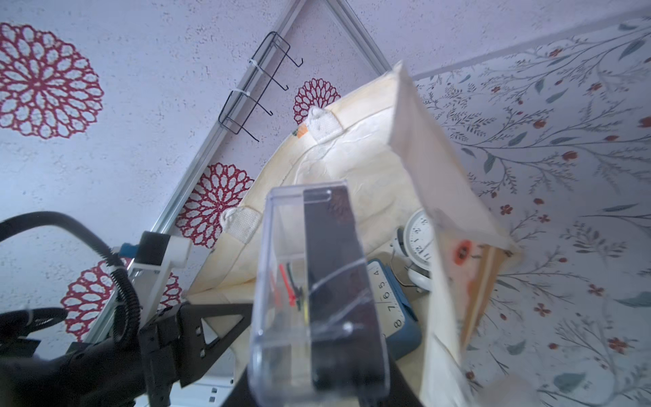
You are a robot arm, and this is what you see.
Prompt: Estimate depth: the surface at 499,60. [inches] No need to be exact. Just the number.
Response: 19

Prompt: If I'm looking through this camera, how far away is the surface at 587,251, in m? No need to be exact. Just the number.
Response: 0.28

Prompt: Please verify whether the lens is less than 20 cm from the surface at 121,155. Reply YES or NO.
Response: NO.

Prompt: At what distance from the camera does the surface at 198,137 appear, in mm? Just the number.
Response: 523

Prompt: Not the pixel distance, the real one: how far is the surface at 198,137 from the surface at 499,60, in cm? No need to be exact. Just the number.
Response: 68

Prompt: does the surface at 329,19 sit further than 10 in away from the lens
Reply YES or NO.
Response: YES.

